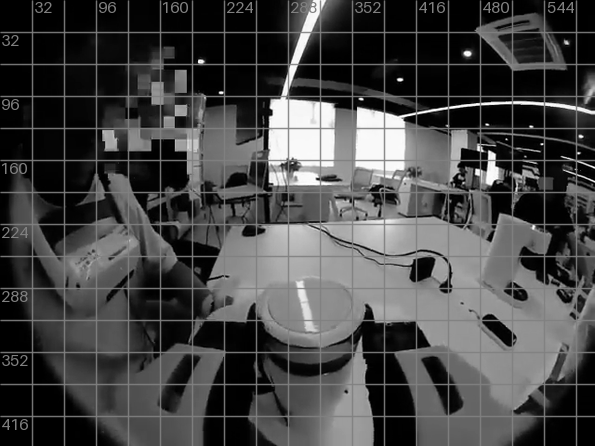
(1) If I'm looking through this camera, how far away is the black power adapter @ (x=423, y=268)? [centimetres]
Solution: 45.3 centimeters.
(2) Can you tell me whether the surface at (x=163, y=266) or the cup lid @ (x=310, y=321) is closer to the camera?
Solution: The cup lid @ (x=310, y=321) sits closer.
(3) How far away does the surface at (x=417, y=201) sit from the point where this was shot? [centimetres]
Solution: Around 358.0 centimeters.
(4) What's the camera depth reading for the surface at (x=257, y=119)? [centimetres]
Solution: It's about 99.8 centimeters away.
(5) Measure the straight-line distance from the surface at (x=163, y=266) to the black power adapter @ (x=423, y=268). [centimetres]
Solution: My estimate is 65.8 centimeters.
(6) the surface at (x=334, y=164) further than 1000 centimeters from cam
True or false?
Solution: false
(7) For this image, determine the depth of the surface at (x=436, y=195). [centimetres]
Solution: I'd estimate 346.6 centimeters.
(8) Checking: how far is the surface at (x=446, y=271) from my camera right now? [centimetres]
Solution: About 48.6 centimeters from the camera.
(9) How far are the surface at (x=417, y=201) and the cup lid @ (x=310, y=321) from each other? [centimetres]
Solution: Just about 418.2 centimeters.
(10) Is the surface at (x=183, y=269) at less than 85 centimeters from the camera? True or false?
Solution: true
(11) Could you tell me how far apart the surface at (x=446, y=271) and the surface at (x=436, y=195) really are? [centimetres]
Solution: 379.3 centimeters or so.
